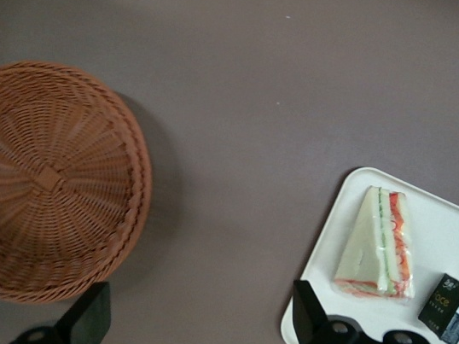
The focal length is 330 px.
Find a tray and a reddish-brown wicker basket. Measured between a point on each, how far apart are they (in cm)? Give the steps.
Tray: at (456, 242), depth: about 45.1 cm
Reddish-brown wicker basket: at (62, 167), depth: about 43.5 cm
Gap across the image: about 54.2 cm
Depth gap = 45.1 - 43.5 = 1.6 cm
Straight-line distance = sqrt(gap across the image^2 + depth gap^2) = sqrt(54.2^2 + 1.6^2) = 54.2 cm
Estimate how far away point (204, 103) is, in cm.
45.5
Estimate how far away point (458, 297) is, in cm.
40.5
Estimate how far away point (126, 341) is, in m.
0.45
